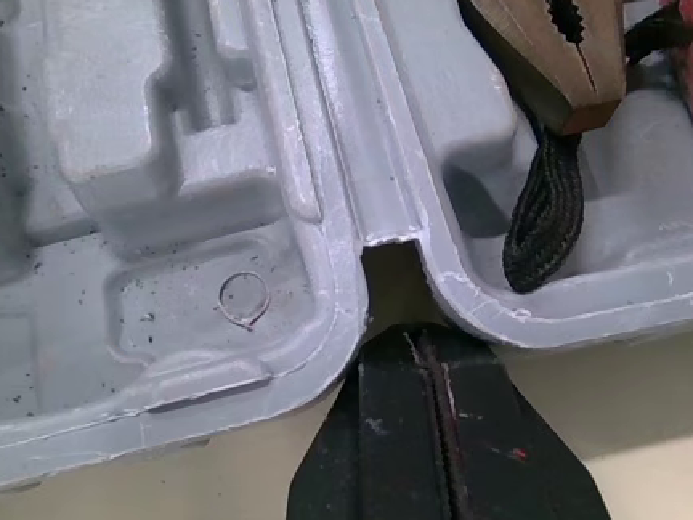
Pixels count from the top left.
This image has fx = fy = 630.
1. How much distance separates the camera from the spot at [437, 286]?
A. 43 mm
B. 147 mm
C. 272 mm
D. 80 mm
D
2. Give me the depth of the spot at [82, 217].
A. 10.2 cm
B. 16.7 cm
A
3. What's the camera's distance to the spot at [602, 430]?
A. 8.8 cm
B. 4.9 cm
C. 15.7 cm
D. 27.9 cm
A
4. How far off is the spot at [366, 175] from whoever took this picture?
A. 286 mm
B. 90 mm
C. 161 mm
B
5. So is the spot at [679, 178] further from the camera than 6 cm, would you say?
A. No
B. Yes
B
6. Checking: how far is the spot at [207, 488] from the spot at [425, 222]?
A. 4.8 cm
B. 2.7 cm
A
